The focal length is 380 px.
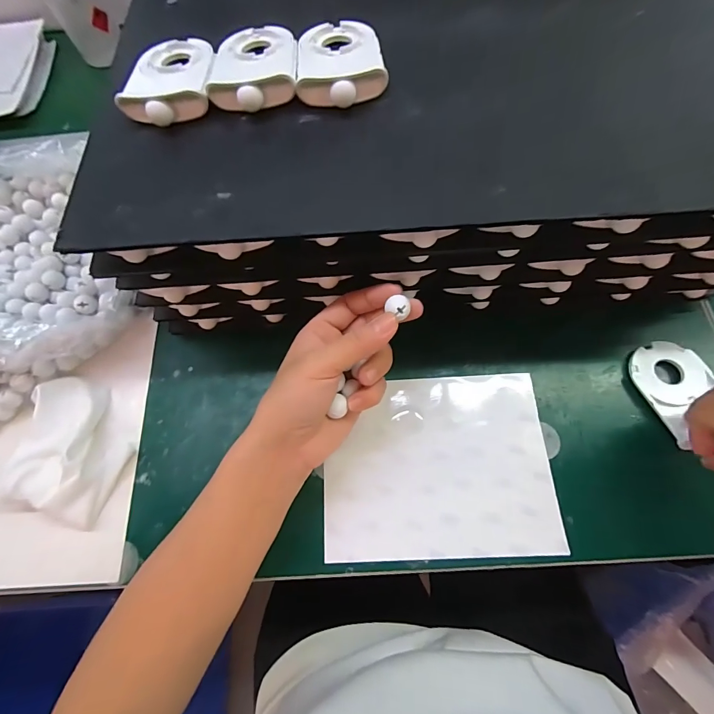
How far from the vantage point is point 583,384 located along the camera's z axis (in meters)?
0.313

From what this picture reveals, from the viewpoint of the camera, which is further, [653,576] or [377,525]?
[653,576]

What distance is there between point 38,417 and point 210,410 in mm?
133

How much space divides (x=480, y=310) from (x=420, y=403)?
0.099 m

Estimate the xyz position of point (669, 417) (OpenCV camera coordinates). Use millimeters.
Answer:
(236, 45, 288)

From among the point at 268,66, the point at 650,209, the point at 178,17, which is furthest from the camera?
the point at 178,17

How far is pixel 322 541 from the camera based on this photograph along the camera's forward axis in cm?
28.2

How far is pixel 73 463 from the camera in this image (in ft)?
0.939

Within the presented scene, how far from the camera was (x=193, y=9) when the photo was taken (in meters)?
0.314

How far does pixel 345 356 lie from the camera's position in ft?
0.768

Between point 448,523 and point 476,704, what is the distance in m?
0.157

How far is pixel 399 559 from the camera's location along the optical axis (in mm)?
272

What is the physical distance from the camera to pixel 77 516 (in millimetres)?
284

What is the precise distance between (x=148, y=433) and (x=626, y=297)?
421mm

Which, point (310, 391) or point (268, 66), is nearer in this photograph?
point (310, 391)

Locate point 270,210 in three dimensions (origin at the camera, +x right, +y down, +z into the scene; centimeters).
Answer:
(-5.2, -8.7, 22.8)

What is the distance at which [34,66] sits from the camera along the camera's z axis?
19.91 inches

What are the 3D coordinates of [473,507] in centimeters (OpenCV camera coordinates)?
(8.5, 11.1, 28.0)

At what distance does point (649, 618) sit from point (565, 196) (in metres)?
0.902

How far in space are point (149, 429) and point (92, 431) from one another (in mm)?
42

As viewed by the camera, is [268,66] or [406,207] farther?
[268,66]

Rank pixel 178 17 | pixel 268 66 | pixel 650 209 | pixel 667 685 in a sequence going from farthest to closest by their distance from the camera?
pixel 667 685 → pixel 178 17 → pixel 268 66 → pixel 650 209

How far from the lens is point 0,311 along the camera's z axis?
32.3 cm
